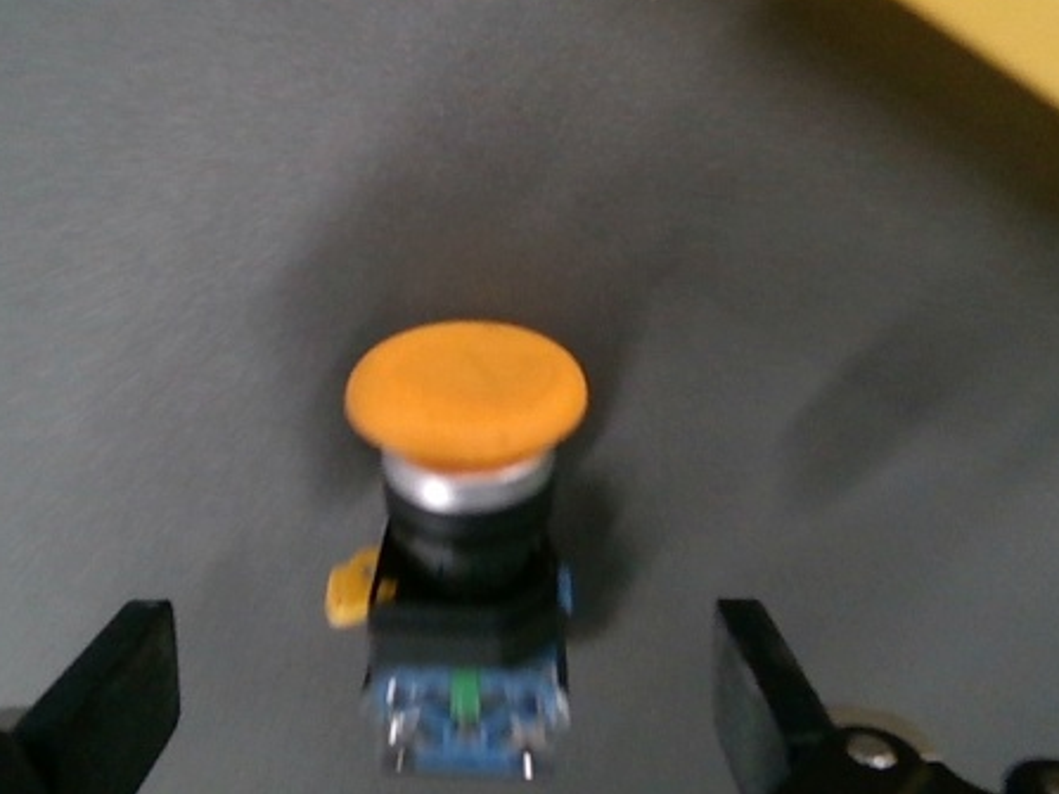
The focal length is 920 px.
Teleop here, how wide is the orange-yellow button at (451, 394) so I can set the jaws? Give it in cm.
roughly 3.9 cm
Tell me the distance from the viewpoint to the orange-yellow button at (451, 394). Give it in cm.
roughly 14.4 cm
